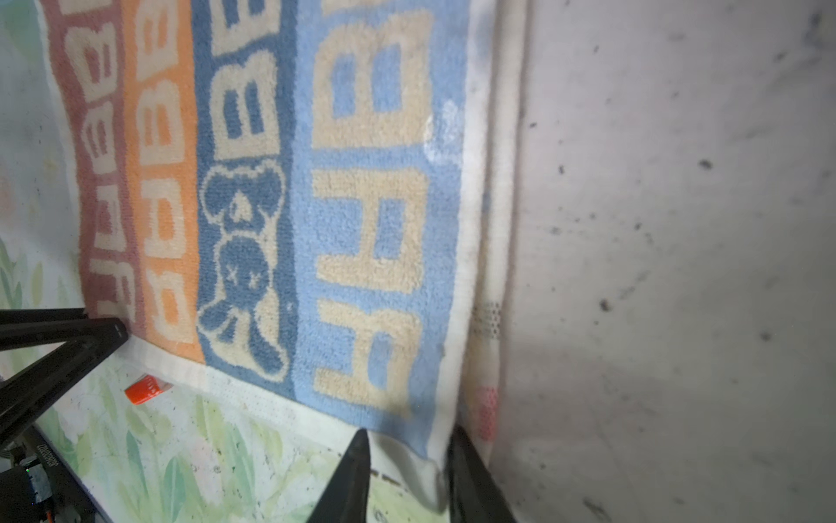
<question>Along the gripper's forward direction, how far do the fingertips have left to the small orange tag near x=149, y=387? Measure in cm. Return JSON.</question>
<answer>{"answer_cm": 7.7}</answer>
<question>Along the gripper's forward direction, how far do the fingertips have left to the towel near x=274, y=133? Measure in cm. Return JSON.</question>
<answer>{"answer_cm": 5.1}</answer>
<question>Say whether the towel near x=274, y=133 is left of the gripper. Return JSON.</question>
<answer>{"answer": true}</answer>
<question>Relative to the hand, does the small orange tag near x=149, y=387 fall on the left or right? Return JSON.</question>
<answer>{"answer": "left"}</answer>
